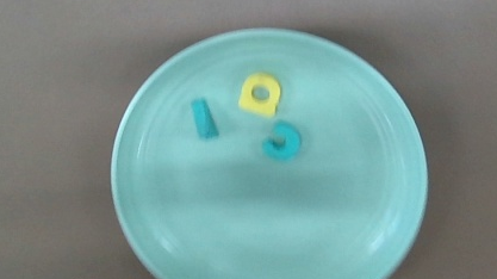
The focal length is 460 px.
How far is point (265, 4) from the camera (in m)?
0.285
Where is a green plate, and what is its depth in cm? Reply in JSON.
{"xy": [381, 221], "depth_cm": 30.6}
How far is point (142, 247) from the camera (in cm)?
30.5
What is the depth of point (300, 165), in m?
0.306
